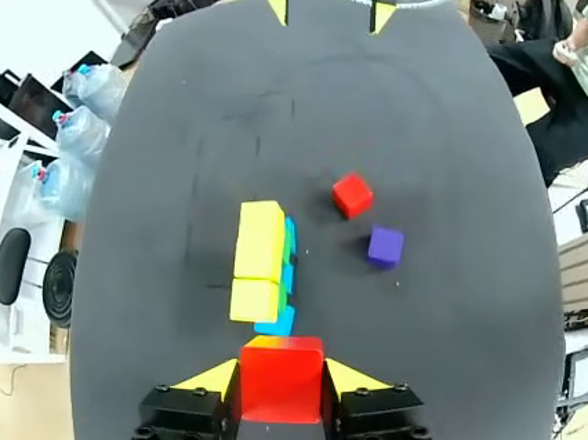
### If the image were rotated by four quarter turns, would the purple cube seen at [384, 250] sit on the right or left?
right

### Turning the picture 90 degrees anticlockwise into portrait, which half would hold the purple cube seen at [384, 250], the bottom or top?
top

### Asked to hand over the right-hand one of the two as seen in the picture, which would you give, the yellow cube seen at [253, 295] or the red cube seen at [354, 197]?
the red cube

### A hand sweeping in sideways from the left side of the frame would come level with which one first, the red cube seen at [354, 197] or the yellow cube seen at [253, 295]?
the yellow cube

